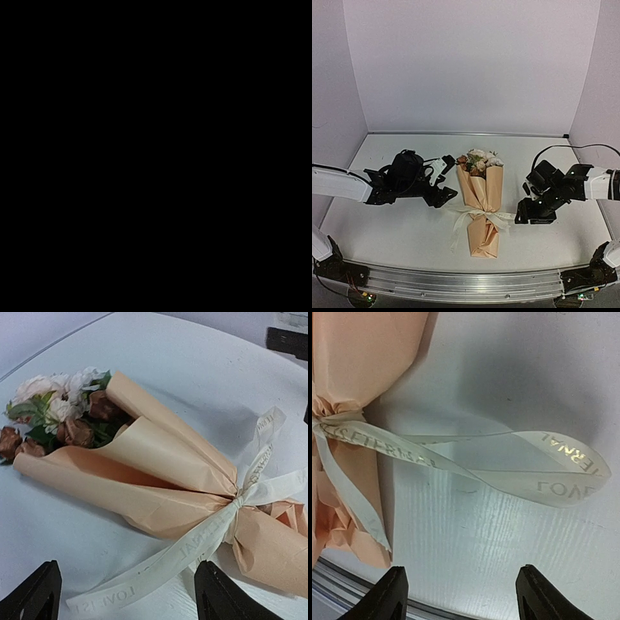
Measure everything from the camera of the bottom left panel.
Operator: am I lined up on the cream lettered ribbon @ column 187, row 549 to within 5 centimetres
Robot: no
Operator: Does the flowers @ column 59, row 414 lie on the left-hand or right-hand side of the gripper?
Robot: Left, no doubt.
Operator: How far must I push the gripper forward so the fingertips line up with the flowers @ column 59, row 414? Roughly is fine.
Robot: Estimated 0.20 metres.
